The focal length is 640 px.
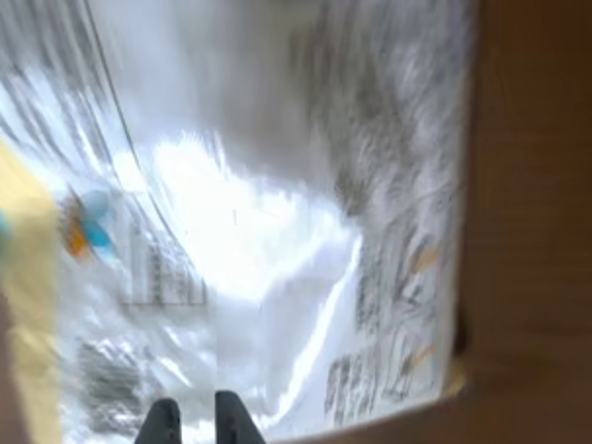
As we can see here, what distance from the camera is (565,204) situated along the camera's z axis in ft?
0.599

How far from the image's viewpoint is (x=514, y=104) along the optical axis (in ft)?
0.538

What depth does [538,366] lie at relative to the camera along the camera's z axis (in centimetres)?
22.0

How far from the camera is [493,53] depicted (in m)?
0.156

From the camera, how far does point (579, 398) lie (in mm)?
230

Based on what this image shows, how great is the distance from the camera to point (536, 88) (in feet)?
0.531

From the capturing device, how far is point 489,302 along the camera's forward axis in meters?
0.202

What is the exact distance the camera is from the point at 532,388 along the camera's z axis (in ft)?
0.743
